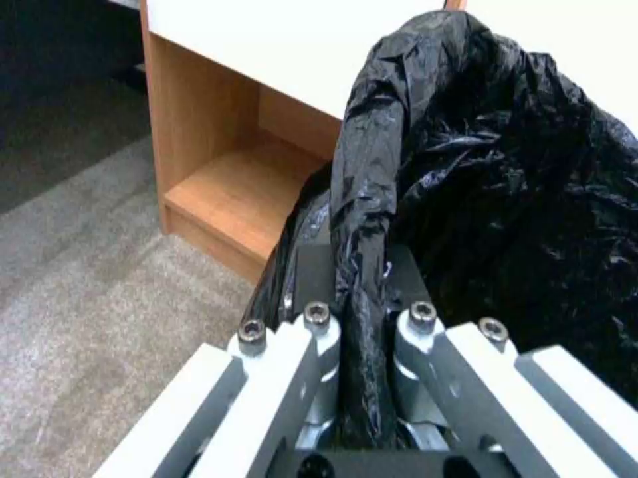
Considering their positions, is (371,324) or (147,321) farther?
(147,321)

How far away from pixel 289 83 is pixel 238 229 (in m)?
0.231

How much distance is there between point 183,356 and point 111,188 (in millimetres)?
357

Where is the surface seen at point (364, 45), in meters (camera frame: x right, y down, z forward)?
(0.047, -0.144, 0.322)

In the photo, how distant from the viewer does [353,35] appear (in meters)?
0.322

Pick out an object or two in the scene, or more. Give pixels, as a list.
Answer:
- crinkly black bag [505,180]

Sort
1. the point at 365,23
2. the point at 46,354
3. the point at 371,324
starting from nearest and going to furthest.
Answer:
1. the point at 371,324
2. the point at 365,23
3. the point at 46,354

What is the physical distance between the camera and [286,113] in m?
0.746

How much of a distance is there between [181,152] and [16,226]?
0.288 meters

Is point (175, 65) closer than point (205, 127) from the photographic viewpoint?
Yes

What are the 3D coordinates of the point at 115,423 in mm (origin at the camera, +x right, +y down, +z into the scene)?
(-244, 170, 393)

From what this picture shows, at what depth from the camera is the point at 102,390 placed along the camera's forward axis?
41.5 centimetres

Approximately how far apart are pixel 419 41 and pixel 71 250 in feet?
2.012

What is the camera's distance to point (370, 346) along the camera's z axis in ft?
0.306

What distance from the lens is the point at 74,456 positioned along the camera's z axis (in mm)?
365

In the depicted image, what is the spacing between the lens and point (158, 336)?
1.560 ft

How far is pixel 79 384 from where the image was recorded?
0.413 m

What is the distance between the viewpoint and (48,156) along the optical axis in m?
0.675
